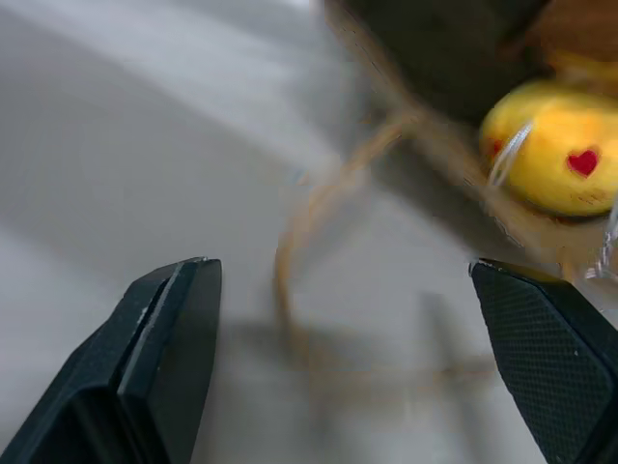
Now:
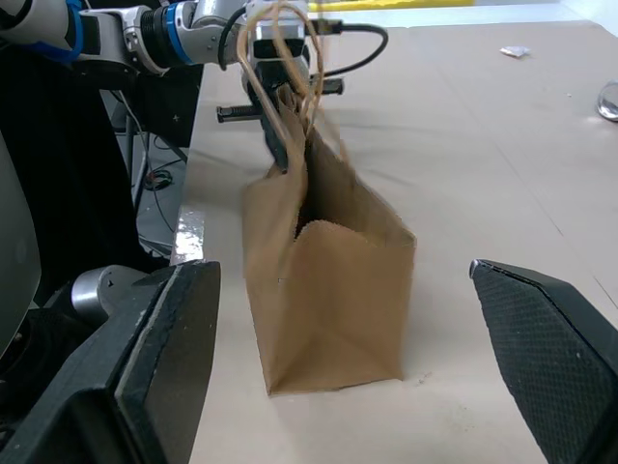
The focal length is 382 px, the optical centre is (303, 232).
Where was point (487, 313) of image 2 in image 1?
on the gripper
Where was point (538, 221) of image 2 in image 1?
out of view
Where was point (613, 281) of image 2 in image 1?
out of view
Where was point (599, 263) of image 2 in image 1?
out of view
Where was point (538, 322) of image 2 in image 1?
on the gripper
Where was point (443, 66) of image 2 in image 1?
out of view
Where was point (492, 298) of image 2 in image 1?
on the gripper
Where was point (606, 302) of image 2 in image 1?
out of view
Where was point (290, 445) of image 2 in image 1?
out of view
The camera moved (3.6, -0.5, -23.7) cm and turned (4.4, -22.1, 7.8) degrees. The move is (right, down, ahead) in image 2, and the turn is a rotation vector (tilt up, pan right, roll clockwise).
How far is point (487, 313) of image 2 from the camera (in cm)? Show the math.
Same point in image 1: it moves with the camera, so can't triangulate
Estimated depth ~ 9.6 cm
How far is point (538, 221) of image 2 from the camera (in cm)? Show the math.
Same point in image 1: out of view, so can't triangulate
Estimated depth ~ 36.8 cm
